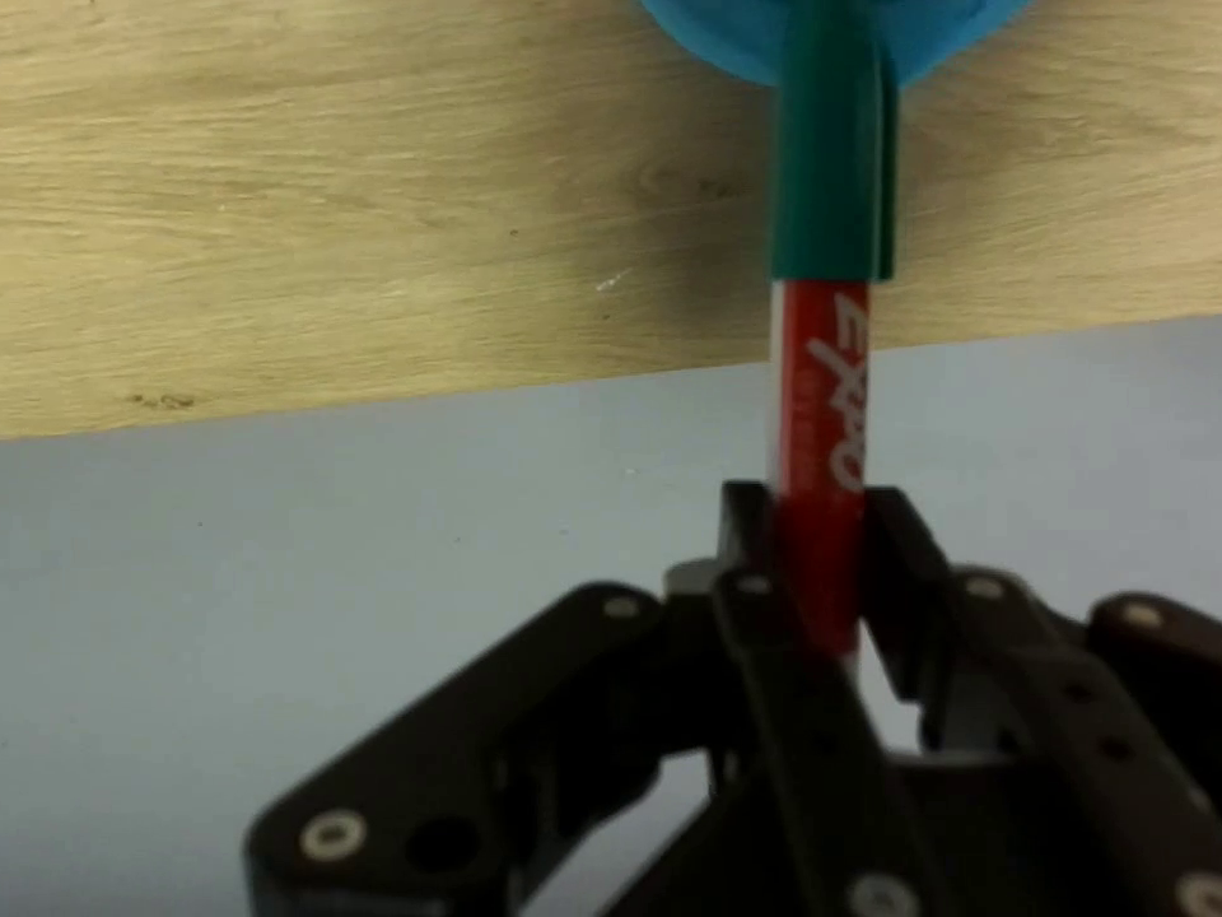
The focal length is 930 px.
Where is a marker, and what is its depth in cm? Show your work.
Pixel: (838, 87)
Opposite edges: (773, 325), (868, 329)
Span in pixels = √((868 - 773)² + (329 - 325)²) = 95 px
Actual span ≈ 1.6 cm
Distance = focal length × actual span / span in pixels = 930 × 1.6 / 95 = 15.7 cm
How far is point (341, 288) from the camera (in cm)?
34.0
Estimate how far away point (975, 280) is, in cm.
35.3
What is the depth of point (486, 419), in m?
0.807
